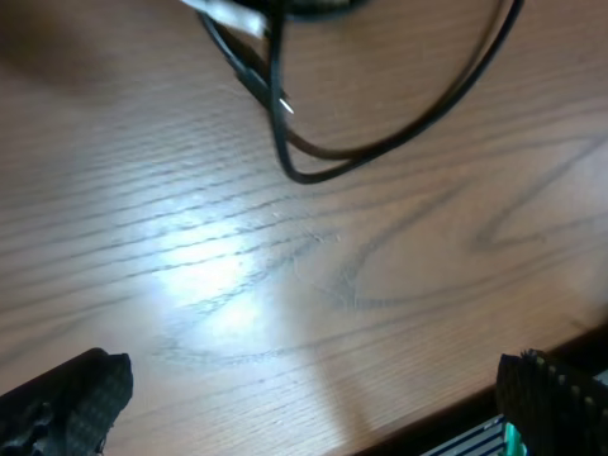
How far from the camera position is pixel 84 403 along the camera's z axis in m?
0.08

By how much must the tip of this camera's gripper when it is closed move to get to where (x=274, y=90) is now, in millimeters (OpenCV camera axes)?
(-14, -89, 71)

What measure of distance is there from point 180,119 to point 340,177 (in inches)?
3.04

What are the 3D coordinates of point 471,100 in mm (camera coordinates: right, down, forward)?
(85, -64, 204)

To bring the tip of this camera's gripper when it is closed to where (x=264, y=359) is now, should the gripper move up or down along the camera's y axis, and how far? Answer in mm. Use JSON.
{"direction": "down", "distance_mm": 41}

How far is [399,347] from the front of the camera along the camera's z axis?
0.27m

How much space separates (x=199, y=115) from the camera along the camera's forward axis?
0.16 meters

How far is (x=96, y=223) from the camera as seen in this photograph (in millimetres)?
170

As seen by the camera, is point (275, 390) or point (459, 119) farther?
point (275, 390)

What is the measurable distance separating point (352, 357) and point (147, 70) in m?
0.20

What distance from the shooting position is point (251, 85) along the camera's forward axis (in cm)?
16.5

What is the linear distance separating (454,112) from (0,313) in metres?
0.22

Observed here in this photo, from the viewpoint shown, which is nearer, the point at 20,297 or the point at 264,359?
the point at 20,297

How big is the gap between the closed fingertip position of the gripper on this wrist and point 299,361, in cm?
15.7

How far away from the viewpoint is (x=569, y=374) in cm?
7.8

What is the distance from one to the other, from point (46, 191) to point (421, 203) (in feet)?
0.57

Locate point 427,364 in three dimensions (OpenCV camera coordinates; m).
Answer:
(0.089, 0.098, 0.292)

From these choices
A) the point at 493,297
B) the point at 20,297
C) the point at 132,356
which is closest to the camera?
the point at 20,297

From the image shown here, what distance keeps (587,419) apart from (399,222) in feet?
0.51

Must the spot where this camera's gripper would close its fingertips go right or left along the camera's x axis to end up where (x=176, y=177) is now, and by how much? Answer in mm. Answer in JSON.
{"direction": "left", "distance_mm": 55}

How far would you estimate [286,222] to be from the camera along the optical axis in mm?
200

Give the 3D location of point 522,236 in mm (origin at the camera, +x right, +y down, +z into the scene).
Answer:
(144, 5, 265)

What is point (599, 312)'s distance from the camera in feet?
1.14

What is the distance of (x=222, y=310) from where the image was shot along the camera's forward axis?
21.0 centimetres

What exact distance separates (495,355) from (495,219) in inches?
5.16

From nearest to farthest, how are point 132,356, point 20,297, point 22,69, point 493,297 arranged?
point 22,69 < point 20,297 < point 132,356 < point 493,297

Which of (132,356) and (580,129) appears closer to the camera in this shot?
(132,356)
